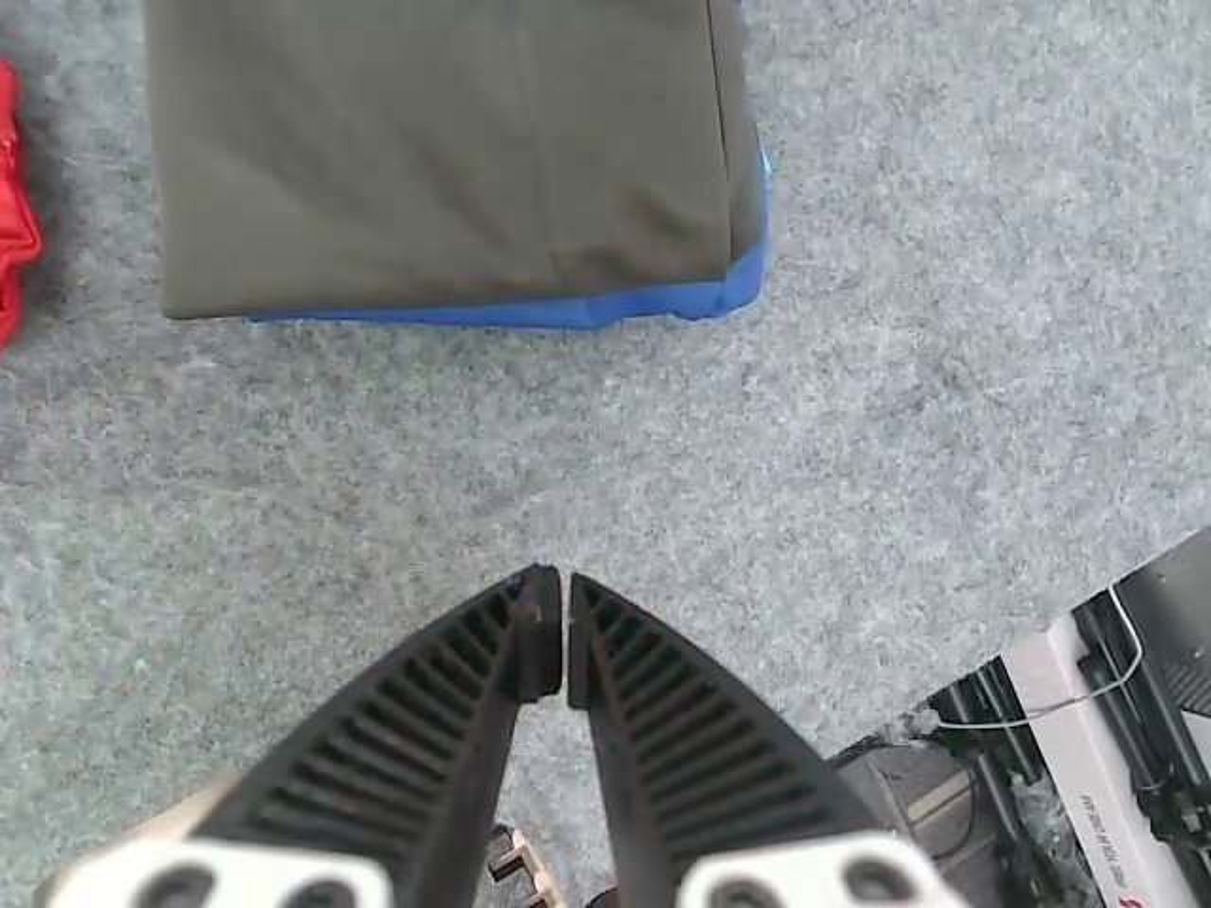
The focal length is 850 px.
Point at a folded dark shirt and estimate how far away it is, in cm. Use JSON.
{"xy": [445, 142], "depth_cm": 21.1}
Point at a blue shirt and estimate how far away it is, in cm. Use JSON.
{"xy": [570, 305], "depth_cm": 24.0}
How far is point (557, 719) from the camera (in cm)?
27.9
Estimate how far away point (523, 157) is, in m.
0.211
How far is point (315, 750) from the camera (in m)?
0.090
